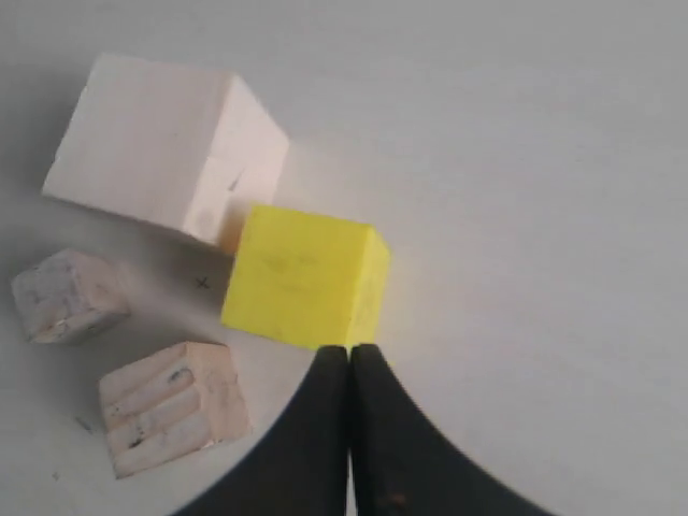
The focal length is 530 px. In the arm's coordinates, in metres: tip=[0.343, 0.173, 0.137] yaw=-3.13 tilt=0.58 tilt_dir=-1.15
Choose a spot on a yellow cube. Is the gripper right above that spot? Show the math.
Yellow cube: pixel (306, 285)
Where the gripper would land: (416, 357)
Gap right in the image: about -0.042 m
Gap up in the image: about 0.032 m
Image right, in the arm's axes = (cos(yaw), sin(yaw)) = (cos(-3.13), sin(-3.13)) = (-1.000, -0.012)
Image up, in the arm's axes = (-sin(yaw), cos(yaw)) = (0.012, -1.000)
Move = gap right * image right + gap up * image up = -0.042 * (-1.000, -0.012) + 0.032 * (0.012, -1.000) = (0.042, -0.031) m
New position = tip + move = (0.343, 0.173) + (0.042, -0.031) = (0.385, 0.142) m
Length of the move = sqrt(0.042^2 + (-0.031)^2) = 0.052 m
Lined up (within 0.02 m)? 0.052 >= 0.02, so no
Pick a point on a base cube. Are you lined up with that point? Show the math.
Base cube: pixel (173, 403)
Where the gripper would land: (416, 357)
Gap right in the image: about -0.106 m
Gap up in the image: about -0.021 m
Image right, in the arm's axes = (cos(yaw), sin(yaw)) = (cos(-3.13), sin(-3.13)) = (-1.000, -0.012)
Image up, in the arm's axes = (-sin(yaw), cos(yaw)) = (0.012, -1.000)
Move = gap right * image right + gap up * image up = -0.106 * (-1.000, -0.012) + (-0.021) * (0.012, -1.000) = (0.106, 0.022) m
New position = tip + move = (0.343, 0.173) + (0.106, 0.022) = (0.449, 0.195) m
Length of the move = sqrt(0.106^2 + 0.022^2) = 0.108 m
Lined up (within 0.02 m)? 0.108 >= 0.02, so no
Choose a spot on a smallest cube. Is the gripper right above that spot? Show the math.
Smallest cube: pixel (68, 298)
Where the gripper would land: (416, 357)
Gap right in the image: about -0.180 m
Gap up in the image: about 0.028 m
Image right, in the arm's axes = (cos(yaw), sin(yaw)) = (cos(-3.13), sin(-3.13)) = (-1.000, -0.012)
Image up, in the arm's axes = (-sin(yaw), cos(yaw)) = (0.012, -1.000)
Move = gap right * image right + gap up * image up = -0.180 * (-1.000, -0.012) + 0.028 * (0.012, -1.000) = (0.180, -0.026) m
New position = tip + move = (0.343, 0.173) + (0.180, -0.026) = (0.523, 0.147) m
Length of the move = sqrt(0.180^2 + (-0.026)^2) = 0.182 m
Lined up (within 0.02 m)? 0.182 >= 0.02, so no
